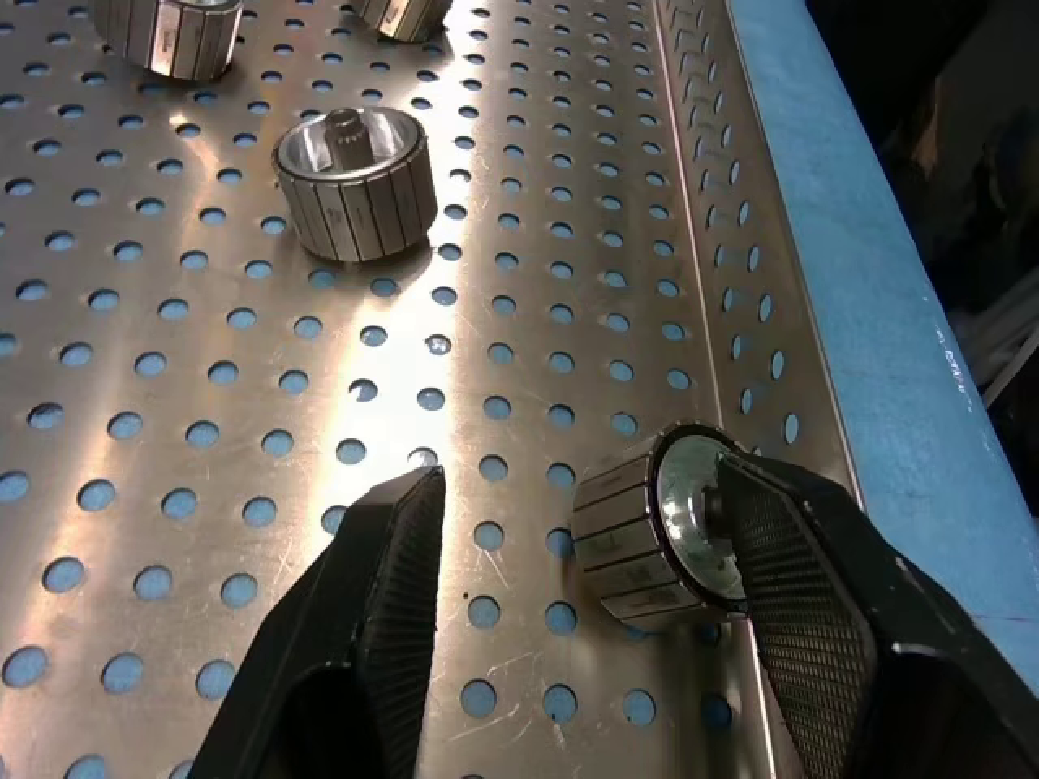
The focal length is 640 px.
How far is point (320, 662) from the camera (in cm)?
6.2
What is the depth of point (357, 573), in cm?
7.3
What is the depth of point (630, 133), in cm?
22.2
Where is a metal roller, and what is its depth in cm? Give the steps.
Position in the image: (354, 177)
Edge pixels: (336, 111), (385, 253)
Size in pixels = √((385 − 336)² + (253 − 111)²) = 150 px
Real size ≈ 3.8 cm
Depth = focal length × real size ÷ size in pixels = 640 × 3.8 ÷ 150 = 16.2 cm
